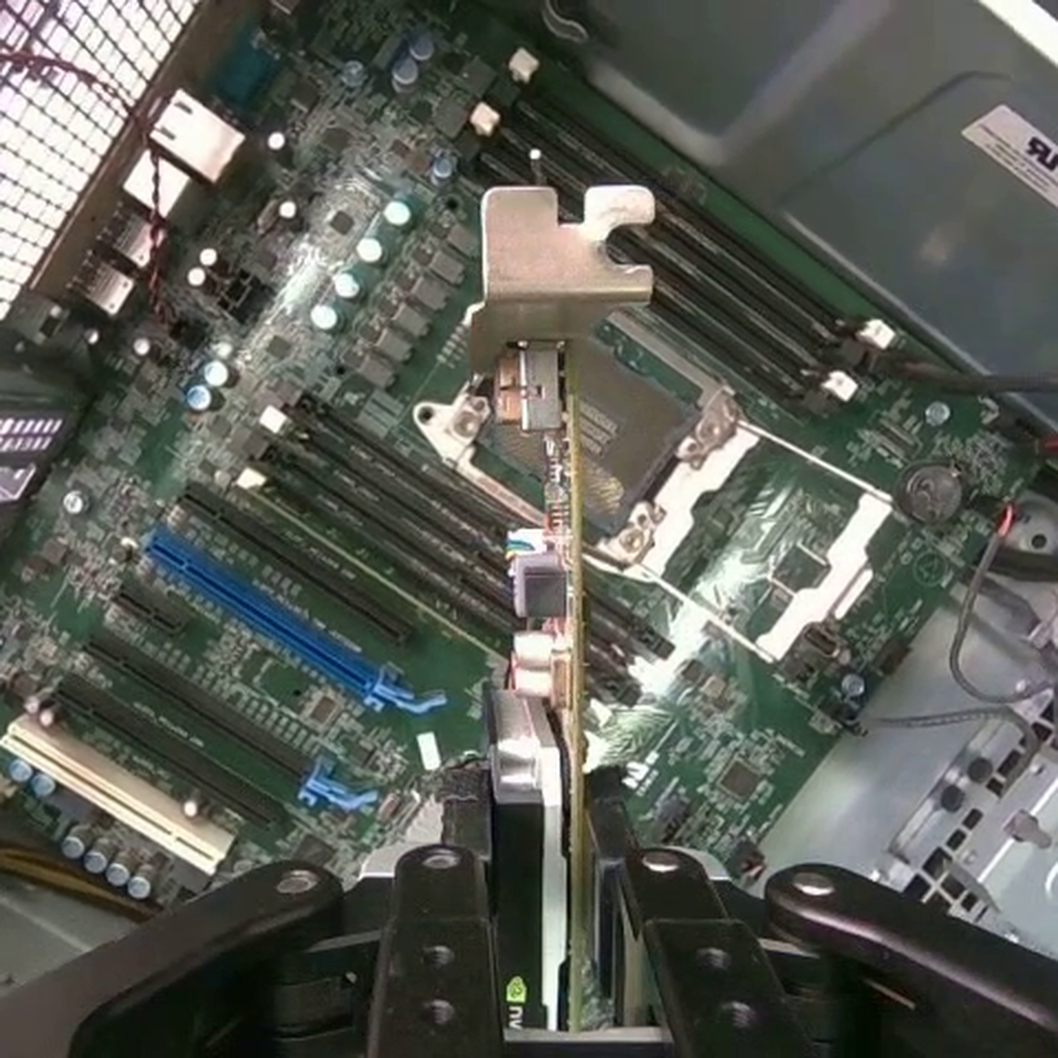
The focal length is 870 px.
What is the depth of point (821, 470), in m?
0.30
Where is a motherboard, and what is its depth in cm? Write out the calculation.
Pixel: (228, 651)
Edge pixels: (77, 305), (803, 781)
Size in the image = √((803 - 77)² + (781 - 305)²) = 868 px
Real size ≈ 30.2 cm
Distance from the camera = focal length × real size / size in the image = 870 × 30.2 / 868 = 30.3 cm
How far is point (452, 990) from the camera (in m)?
0.08
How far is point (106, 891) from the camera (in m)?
0.31
